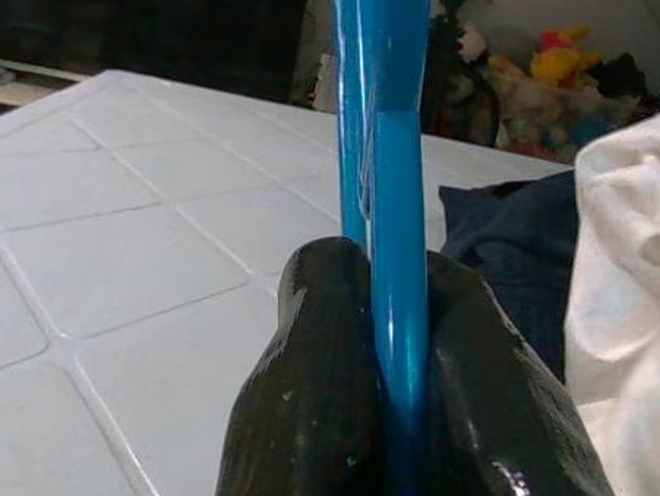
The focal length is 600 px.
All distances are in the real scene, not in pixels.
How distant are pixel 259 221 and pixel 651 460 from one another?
26.8cm

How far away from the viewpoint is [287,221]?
0.41 metres

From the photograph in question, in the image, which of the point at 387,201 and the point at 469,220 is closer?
the point at 387,201

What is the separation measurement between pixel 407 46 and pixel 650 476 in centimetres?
17.5

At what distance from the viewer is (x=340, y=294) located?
7.4 cm

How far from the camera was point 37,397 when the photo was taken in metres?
0.22

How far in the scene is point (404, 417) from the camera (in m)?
0.07

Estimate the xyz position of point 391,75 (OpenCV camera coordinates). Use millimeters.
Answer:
(8, -22, 75)

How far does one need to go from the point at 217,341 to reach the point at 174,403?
0.04 metres

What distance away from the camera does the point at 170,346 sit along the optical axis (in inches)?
10.23

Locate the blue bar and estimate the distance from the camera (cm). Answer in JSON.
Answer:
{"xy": [384, 29], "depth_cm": 7.3}

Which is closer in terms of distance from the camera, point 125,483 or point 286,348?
point 286,348

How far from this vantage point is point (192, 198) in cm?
40.7

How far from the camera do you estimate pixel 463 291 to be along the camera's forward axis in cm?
7.5

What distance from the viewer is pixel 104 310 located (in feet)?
0.89

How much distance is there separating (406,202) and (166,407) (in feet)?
0.60

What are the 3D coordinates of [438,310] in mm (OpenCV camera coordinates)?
(13, 8, 73)

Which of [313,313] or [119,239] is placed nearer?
[313,313]
